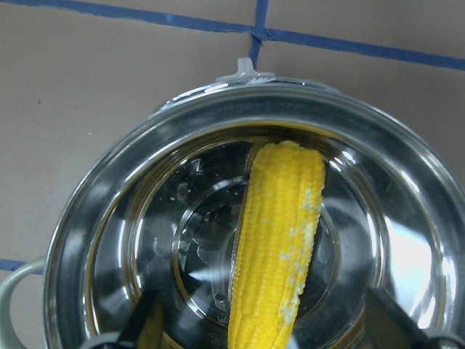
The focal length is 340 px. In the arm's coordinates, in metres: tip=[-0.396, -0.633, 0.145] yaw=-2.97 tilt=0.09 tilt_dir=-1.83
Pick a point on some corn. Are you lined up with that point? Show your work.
Corn: pixel (283, 199)
Where the gripper would land: (250, 259)
Gap right in the image: about 0.021 m
Gap up in the image: about 0.040 m
Image right, in the arm's axes = (cos(yaw), sin(yaw)) = (cos(-2.97), sin(-2.97)) = (-0.985, -0.171)
Image up, in the arm's axes = (-sin(yaw), cos(yaw)) = (0.171, -0.985)
Move = gap right * image right + gap up * image up = 0.021 * (-0.985, -0.171) + 0.040 * (0.171, -0.985) = (-0.014, -0.043) m
New position = tip + move = (-0.396, -0.633) + (-0.014, -0.043) = (-0.410, -0.676) m
Distance to move = sqrt((-0.014)^2 + (-0.043)^2) = 0.045 m
Lined up (within 0.02 m)? 0.045 >= 0.02, so no
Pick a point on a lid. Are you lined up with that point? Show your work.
Lid: pixel (149, 221)
Where the gripper would land: (250, 259)
Gap right in the image: about -0.073 m
Gap up in the image: about 0.023 m
Image right, in the arm's axes = (cos(yaw), sin(yaw)) = (cos(-2.97), sin(-2.97)) = (-0.985, -0.171)
Image up, in the arm's axes = (-sin(yaw), cos(yaw)) = (0.171, -0.985)
Move = gap right * image right + gap up * image up = -0.073 * (-0.985, -0.171) + 0.023 * (0.171, -0.985) = (0.076, -0.010) m
New position = tip + move = (-0.396, -0.633) + (0.076, -0.010) = (-0.320, -0.643) m
Distance to move = sqrt(0.076^2 + (-0.010)^2) = 0.077 m
Lined up (within 0.02 m)? 0.077 >= 0.02, so no
